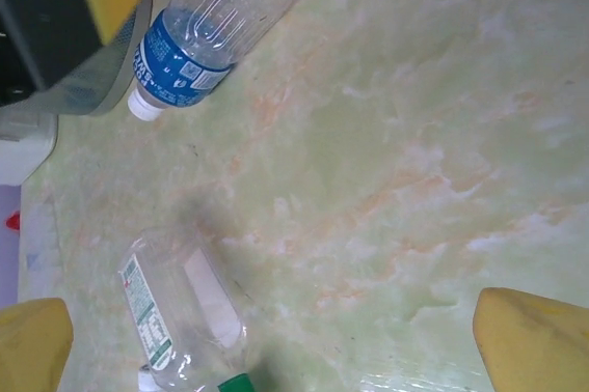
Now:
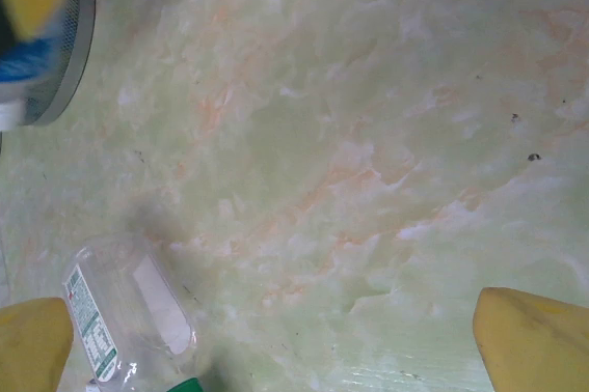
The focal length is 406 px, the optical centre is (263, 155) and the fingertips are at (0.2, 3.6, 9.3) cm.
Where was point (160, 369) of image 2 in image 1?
[211, 362]
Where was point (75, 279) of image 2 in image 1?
[131, 268]
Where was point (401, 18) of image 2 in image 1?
[480, 17]
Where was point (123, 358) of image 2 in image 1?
[177, 349]
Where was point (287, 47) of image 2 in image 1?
[351, 45]
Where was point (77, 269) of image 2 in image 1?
[133, 258]
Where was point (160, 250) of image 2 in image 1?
[212, 244]
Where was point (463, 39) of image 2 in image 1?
[552, 41]
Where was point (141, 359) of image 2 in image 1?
[194, 351]
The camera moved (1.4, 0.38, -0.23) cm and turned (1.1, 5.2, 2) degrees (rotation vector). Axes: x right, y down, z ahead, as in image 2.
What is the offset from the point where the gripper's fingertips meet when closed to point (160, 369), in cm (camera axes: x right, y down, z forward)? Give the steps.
In image 1: (211, 362)
Lens distortion: small
With the camera's turn undone = (211, 362) rotated by (-1.1, -5.2, -2) degrees = (180, 378)
Disparity in x = 180 - 160 = 20 px
Pixels from centre = 180 - 263 = -83 px
Depth = (focal length · move right - pixels from centre · move ahead) / disparity = (406 · 1.4 - (-83) · (-0.23)) / 20 = (568.4 - 19.09) / 20 = 549.31 / 20 = 27.5 cm
Right of the camera ≈ -7.0 cm
Down from the camera ≈ 14.8 cm
From the fingertips = (right, down, depth) - fingertips = (-7.0, 14.8, 27.5) - (0.2, 3.6, 9.3) = (-7.2, 11.2, 18.2) cm
Is that point where the fingertips would close? no
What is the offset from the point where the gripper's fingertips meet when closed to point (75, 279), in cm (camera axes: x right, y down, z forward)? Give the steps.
In image 1: (131, 268)
Lens distortion: small, but the point shifts too little to triangulate reliably
Depth ≈ 27.4 cm
Right of the camera ≈ -12.8 cm
Down from the camera ≈ 8.5 cm
From the fingertips = (right, down, depth) - fingertips = (-12.8, 8.5, 27.4) - (0.2, 3.6, 9.3) = (-13.0, 4.9, 18.1) cm
Is that point where the fingertips would close? no
